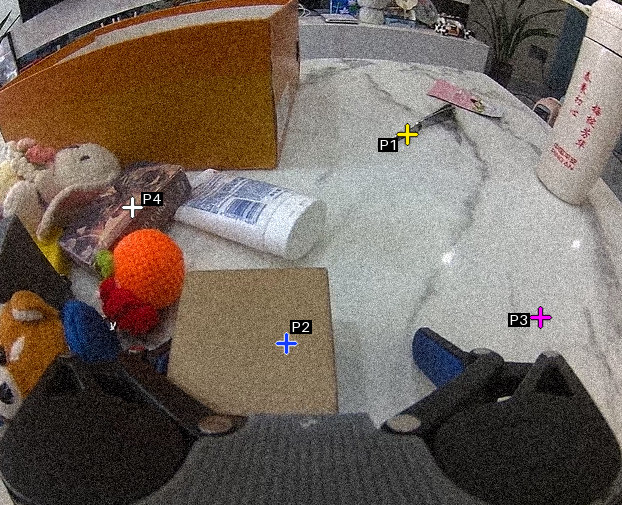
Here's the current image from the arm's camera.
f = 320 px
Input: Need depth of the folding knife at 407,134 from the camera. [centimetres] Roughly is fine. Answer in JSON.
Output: {"answer_cm": 28}
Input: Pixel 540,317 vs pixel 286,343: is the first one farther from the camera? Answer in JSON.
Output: {"answer": true}
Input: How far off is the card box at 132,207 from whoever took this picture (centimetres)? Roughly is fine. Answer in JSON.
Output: {"answer_cm": 17}
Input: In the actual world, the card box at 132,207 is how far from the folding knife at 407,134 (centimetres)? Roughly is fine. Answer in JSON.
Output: {"answer_cm": 24}
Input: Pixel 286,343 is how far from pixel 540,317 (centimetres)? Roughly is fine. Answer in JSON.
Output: {"answer_cm": 16}
